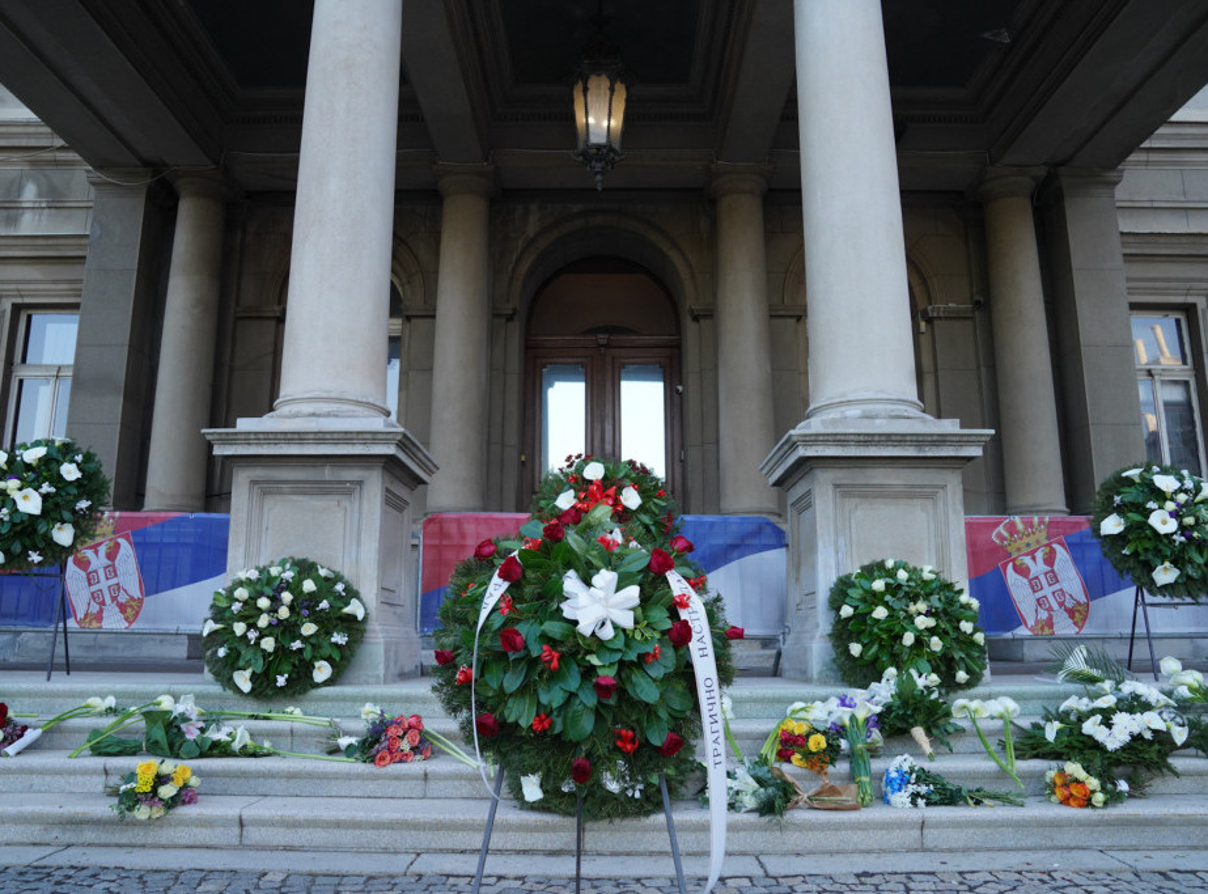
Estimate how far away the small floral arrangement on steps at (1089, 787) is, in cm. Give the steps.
Endpoints: (1045, 776), (1126, 796)
Physical span ≈ 39.3 cm
Span in the image = √((1126 − 1045)² + (796 − 776)²) = 83 px
Focal length ≈ 910 px
Depth = focal length × physical span / span in the image = 910 × 39.3 / 83 = 430.9 cm
